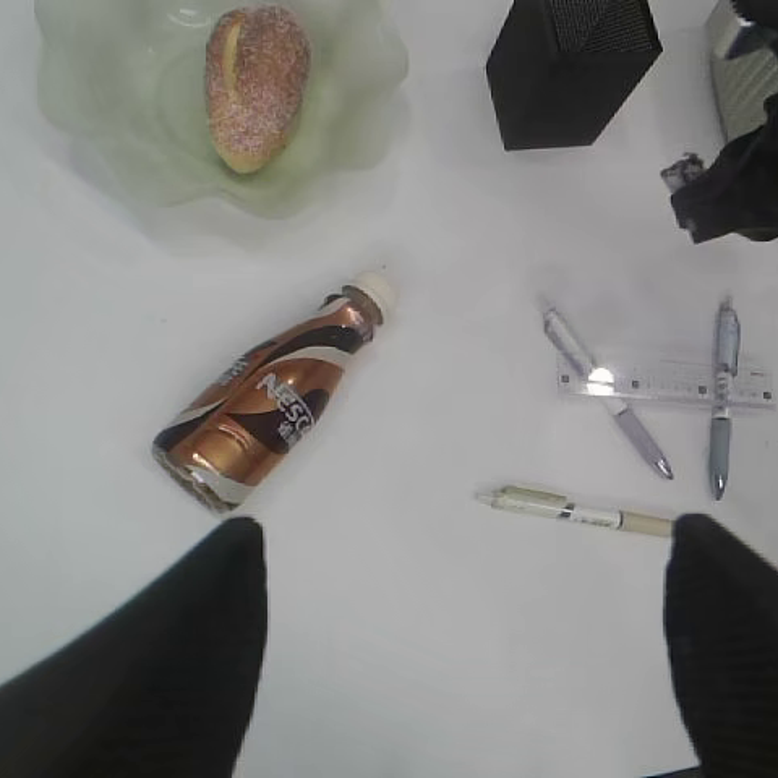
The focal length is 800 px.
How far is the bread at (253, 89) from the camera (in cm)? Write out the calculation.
Real span ≈ 5.7 cm
Opposite edges: (206, 89), (303, 89)
Span in pixels = 303 − 206 = 97 px
Depth = focal length × real span / span in pixels = 800 × 5.7 / 97 = 47.0 cm
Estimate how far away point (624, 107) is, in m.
0.616
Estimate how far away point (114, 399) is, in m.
0.464
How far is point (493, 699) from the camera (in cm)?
46.8
